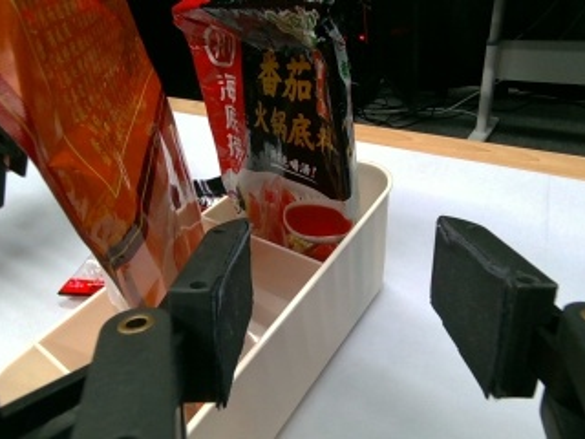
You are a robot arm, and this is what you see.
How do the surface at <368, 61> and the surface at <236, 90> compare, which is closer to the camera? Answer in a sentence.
That would be the surface at <236, 90>.
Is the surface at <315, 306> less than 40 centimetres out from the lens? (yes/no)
yes
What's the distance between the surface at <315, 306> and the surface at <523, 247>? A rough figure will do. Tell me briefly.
Best guess: 20 centimetres.
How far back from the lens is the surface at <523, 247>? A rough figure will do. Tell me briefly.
Depth: 30 centimetres.
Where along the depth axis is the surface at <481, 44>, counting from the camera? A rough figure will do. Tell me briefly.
Close to 184 centimetres.
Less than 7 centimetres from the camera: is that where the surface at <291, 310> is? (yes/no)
no
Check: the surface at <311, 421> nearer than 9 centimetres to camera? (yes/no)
no
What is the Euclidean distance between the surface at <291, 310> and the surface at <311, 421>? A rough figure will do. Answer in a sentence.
That's roughly 9 centimetres.
